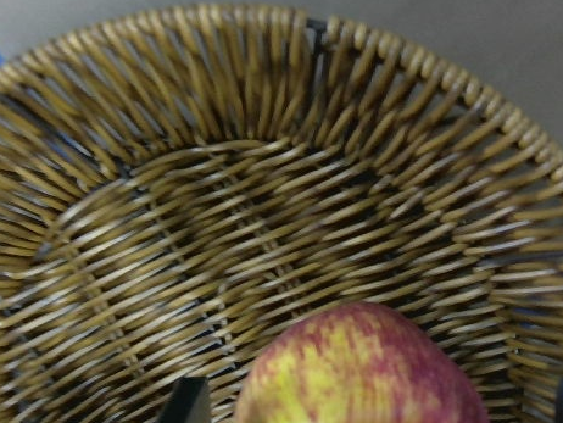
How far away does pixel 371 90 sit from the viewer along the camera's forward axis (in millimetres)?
164

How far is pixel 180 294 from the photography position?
0.189 meters

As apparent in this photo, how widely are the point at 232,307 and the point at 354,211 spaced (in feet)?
0.168

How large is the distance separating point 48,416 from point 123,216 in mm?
74

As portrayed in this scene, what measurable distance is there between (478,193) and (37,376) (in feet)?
0.517

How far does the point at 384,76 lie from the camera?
0.159 meters

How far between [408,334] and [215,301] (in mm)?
69

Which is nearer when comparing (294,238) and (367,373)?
(367,373)

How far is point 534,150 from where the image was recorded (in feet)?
0.488

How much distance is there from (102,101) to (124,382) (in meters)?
0.093

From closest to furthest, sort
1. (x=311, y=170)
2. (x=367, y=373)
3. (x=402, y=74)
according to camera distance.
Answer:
1. (x=367, y=373)
2. (x=402, y=74)
3. (x=311, y=170)

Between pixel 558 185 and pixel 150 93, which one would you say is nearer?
pixel 558 185

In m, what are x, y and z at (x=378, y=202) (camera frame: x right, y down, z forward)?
(0.031, -0.003, 0.179)

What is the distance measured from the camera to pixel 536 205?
0.163 metres

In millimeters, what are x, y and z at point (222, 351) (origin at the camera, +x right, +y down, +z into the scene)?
(-19, 46, 189)

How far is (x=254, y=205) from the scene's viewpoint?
18.4 centimetres

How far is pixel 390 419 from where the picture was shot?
12.8 cm

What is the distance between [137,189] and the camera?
0.186 m

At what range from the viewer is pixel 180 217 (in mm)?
185

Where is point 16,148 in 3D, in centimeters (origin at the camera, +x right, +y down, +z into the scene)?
(-7.9, -1.9, 17.6)

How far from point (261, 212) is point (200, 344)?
4.8 centimetres

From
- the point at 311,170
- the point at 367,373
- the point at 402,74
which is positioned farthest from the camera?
the point at 311,170
